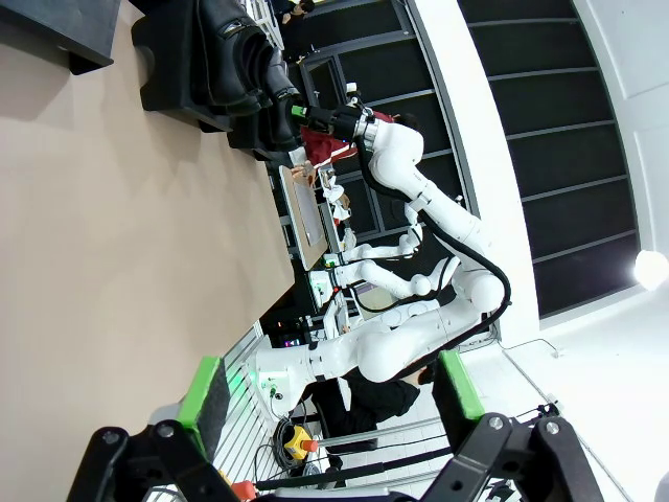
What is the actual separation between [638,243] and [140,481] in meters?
5.813

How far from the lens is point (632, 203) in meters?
3.963

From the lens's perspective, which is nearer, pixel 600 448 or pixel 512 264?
pixel 600 448

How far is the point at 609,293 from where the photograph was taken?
417.5 centimetres

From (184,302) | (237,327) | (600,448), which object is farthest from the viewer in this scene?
(600,448)

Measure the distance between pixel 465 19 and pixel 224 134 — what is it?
4.586 metres

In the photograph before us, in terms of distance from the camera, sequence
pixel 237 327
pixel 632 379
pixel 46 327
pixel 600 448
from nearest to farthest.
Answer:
pixel 46 327 < pixel 237 327 < pixel 600 448 < pixel 632 379

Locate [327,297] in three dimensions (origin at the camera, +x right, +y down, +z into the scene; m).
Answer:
(-0.038, 0.249, 2.308)

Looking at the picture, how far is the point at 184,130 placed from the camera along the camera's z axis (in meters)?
0.612

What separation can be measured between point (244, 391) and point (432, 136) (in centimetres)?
429.6

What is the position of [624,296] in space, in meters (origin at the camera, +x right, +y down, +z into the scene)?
(4.015, 0.547, 4.117)

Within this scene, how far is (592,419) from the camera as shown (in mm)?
2563

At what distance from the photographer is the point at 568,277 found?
166.42 inches

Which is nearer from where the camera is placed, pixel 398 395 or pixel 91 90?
pixel 91 90

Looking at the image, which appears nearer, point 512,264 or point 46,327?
point 46,327

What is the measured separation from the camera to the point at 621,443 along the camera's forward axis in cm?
214.0

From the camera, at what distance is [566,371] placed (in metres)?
3.349

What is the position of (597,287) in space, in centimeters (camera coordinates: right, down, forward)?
(351.8, 40.4, 418.9)

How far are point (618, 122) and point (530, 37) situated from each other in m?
1.623

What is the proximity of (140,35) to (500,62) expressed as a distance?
472.4cm

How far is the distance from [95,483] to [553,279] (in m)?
5.073

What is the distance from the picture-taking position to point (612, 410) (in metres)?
2.536

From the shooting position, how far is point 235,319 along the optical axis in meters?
0.658
